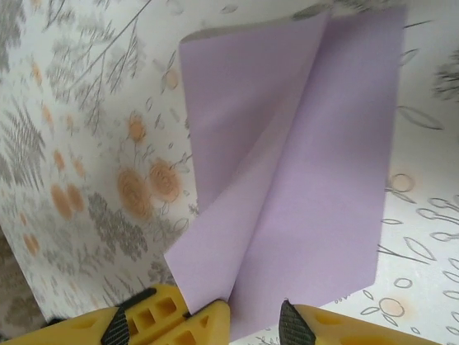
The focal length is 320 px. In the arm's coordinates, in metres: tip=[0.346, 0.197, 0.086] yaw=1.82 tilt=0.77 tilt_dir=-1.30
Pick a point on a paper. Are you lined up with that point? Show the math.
Paper: at (287, 227)
Where the gripper would land if lowered vertically: (318, 224)
Gap right in the image ≈ -0.014 m
Gap up in the image ≈ -0.007 m
Image right, in the arm's axes = (cos(yaw), sin(yaw)) = (cos(1.82), sin(1.82)) = (-0.247, 0.969)
Image up, in the arm's axes = (-sin(yaw), cos(yaw)) = (-0.969, -0.247)
Move = gap right × image right + gap up × image up = -0.014 × (-0.247, 0.969) + (-0.007) × (-0.969, -0.247) = (0.010, -0.012) m
Goal = tip + move = (0.346, 0.197) + (0.010, -0.012) = (0.356, 0.185) m
Length of the move = √(0.010² + (-0.012)²) = 0.016 m
Lined up (within 0.02 m)? 0.016 < 0.02, so yes
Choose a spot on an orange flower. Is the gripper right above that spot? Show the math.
Orange flower: at (133, 191)
Where the gripper would land if lowered vertically: (318, 224)
Gap right in the image ≈ -0.137 m
Gap up in the image ≈ -0.026 m (measured in the arm's xy plane; from this camera angle, the point appears above the landing spot)
Image right, in the arm's axes = (cos(yaw), sin(yaw)) = (cos(1.82), sin(1.82)) = (-0.247, 0.969)
Image up, in the arm's axes = (-sin(yaw), cos(yaw)) = (-0.969, -0.247)
Move = gap right × image right + gap up × image up = -0.137 × (-0.247, 0.969) + (-0.026) × (-0.969, -0.247) = (0.059, -0.126) m
Goal = tip + move = (0.346, 0.197) + (0.059, -0.126) = (0.405, 0.071) m
Length of the move = √(0.059² + (-0.126)²) = 0.139 m
Lined up (within 0.02 m)? 0.139 ≥ 0.02, so no
